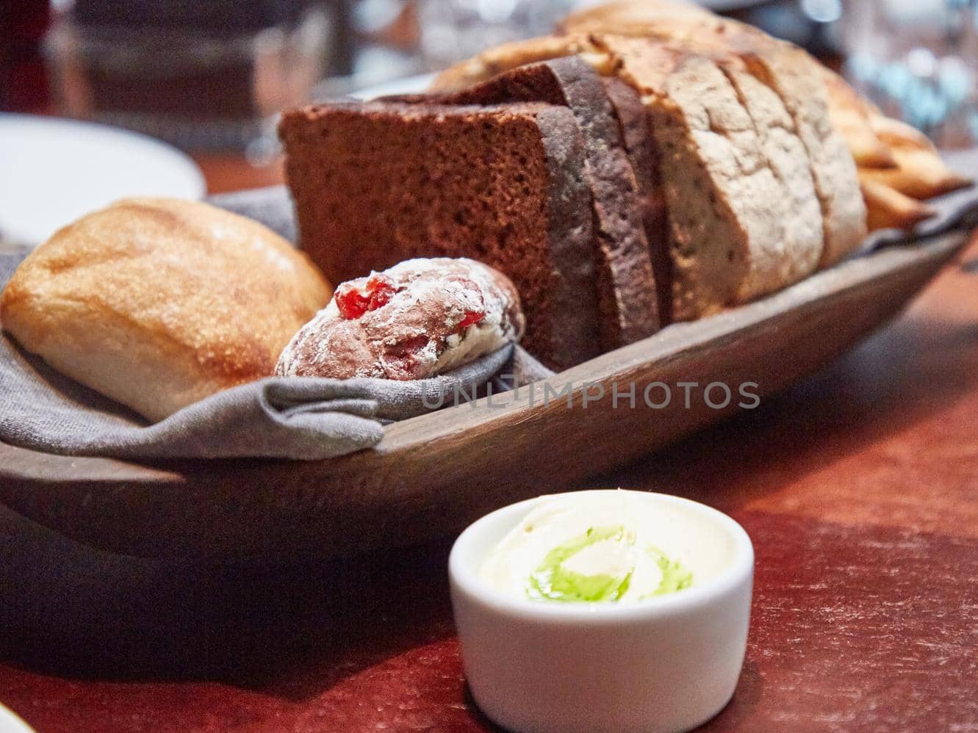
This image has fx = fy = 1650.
Could you tell me how far apart the crusty bread roll near x=408, y=322 and the whipped butter near x=608, y=549 really are? Give it in inches. Tell me briefly.
Around 4 inches.
What's the depth to the crusty bread roll near x=408, y=322? Give it in inches. Tell me briefly.
The camera is 17 inches from the crusty bread roll near x=408, y=322.
Would you say the white ceramic ramekin or pixel x=82, y=255 is farther from the camera? Tell me briefly.
Pixel x=82, y=255, it's more distant.
If I drew a straight line from the white ceramic ramekin near x=599, y=648 to the loaf of bread near x=489, y=199, how long would it be? Give it in inches. Tell me briefly.
Around 7 inches.
Find the distance between pixel x=304, y=468 and the camera. Give it in inches. Tell me briefly.
The camera is 16 inches from pixel x=304, y=468.
Between the loaf of bread near x=489, y=199 and the whipped butter, which is further from where the shot was taken? Tell me briefly.
Looks like the loaf of bread.
I'd like the distance from the camera to pixel x=816, y=588. Give it in inches. Tell me briefly.
Depth: 18 inches.
How far back from the lens is pixel x=567, y=396? Give it in inches. Tell me briefly.
17 inches, roughly.
